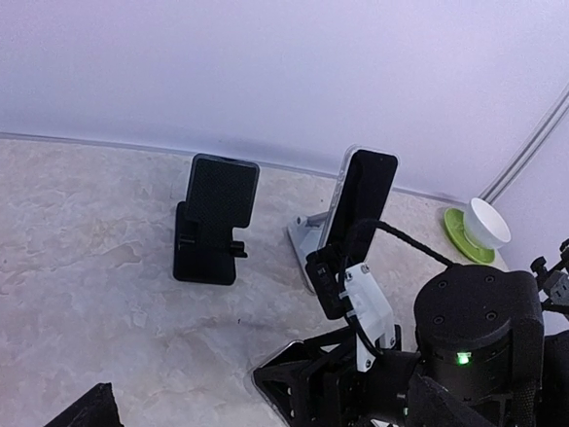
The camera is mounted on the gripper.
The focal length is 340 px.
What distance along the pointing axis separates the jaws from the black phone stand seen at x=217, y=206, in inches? It's 10.0 in.
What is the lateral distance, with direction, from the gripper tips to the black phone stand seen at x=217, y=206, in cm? Roughly 4.1 cm to the left for the black phone stand seen at x=217, y=206.
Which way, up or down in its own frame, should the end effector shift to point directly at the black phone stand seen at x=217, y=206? In gripper coordinates, the vertical direction toward the black phone stand seen at x=217, y=206 is down.
